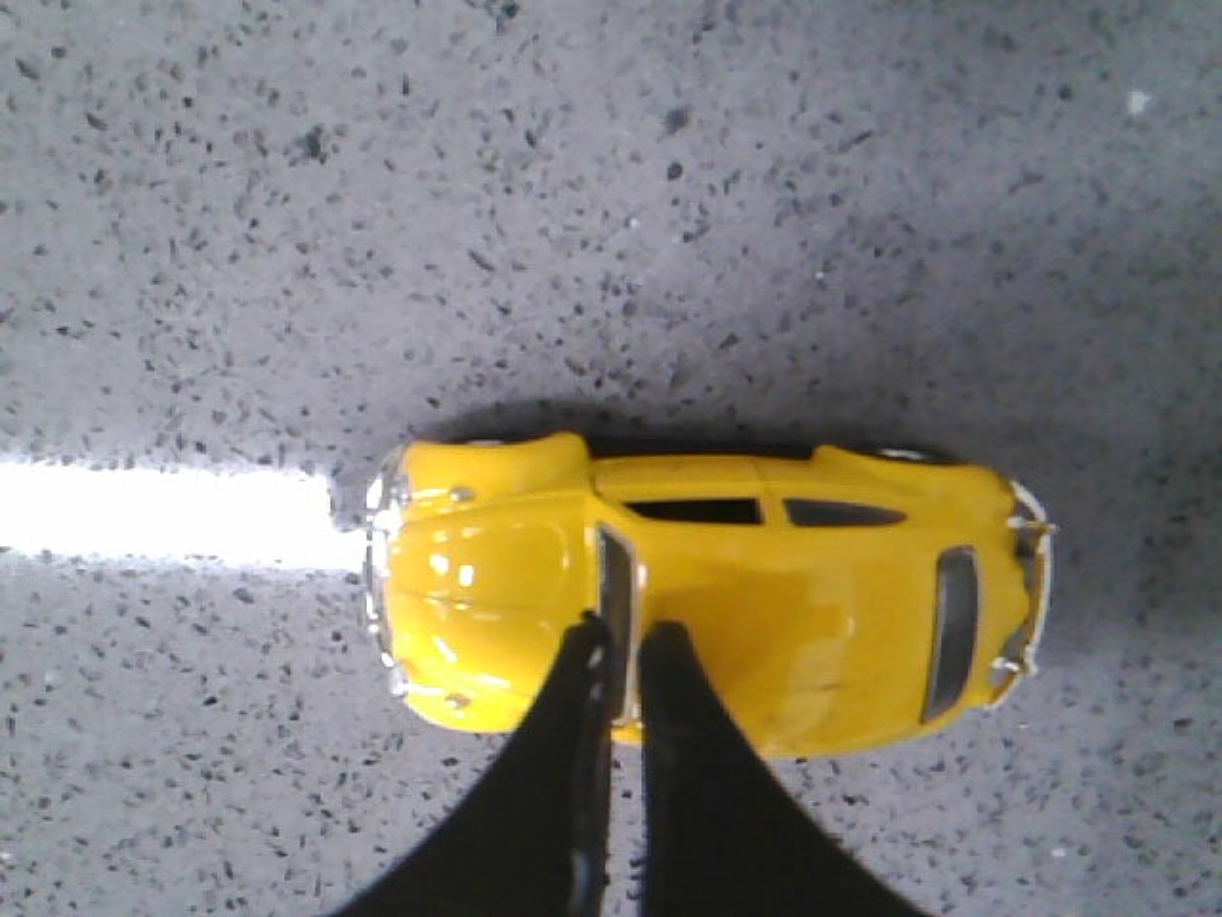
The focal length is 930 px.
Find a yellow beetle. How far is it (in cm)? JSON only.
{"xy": [860, 593], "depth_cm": 13.1}
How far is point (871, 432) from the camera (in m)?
0.165
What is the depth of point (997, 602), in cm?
14.4
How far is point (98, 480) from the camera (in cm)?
16.2
